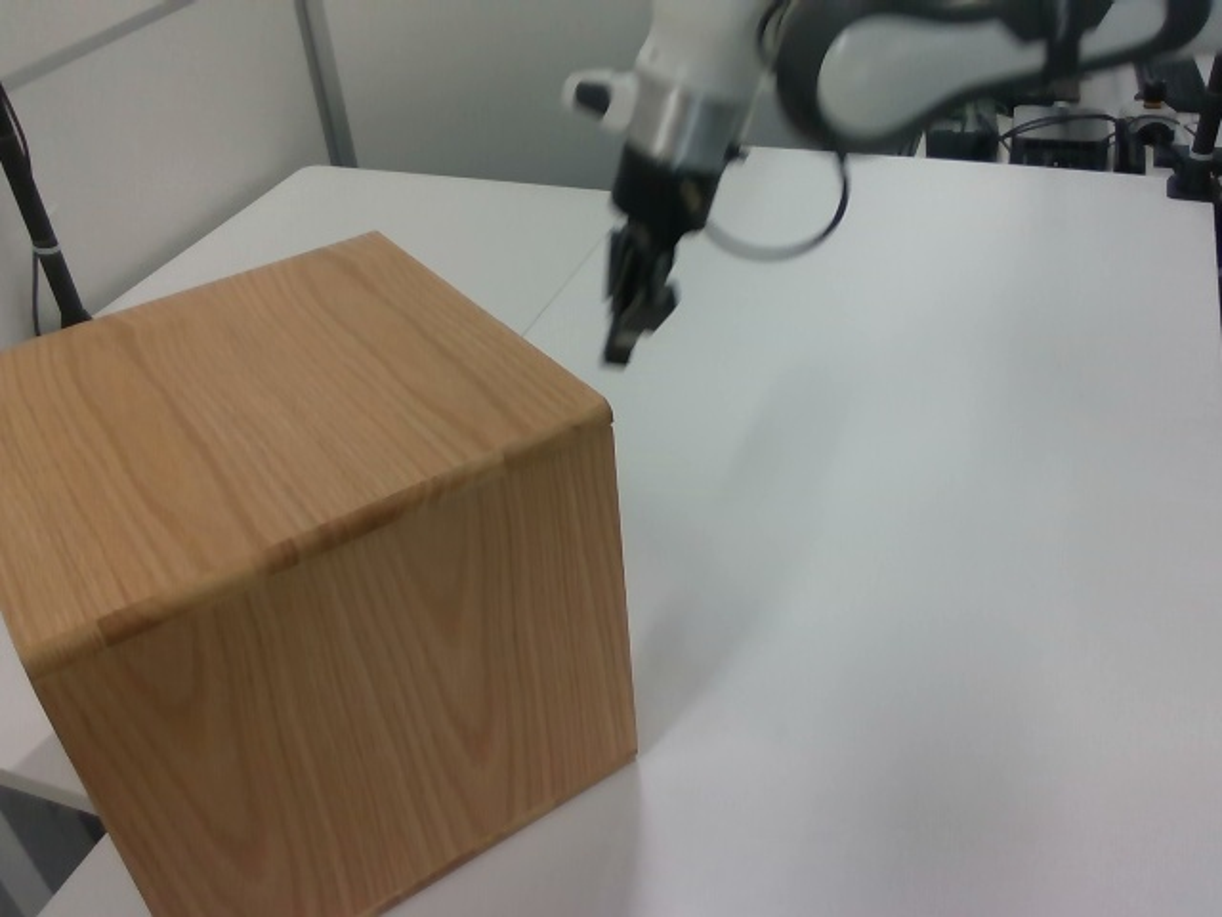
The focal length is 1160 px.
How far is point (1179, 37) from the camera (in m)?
0.692
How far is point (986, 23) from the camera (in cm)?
67.2
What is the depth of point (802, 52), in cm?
68.6
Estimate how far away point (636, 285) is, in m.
0.865
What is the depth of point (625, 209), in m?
0.832
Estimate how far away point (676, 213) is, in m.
0.822
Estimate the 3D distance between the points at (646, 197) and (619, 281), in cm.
7.9
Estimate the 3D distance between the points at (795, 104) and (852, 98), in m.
0.038
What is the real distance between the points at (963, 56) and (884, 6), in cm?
5.5
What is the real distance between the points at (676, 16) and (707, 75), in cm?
4.2
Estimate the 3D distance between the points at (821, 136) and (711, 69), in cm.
10.0
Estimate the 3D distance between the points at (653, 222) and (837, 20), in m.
0.202
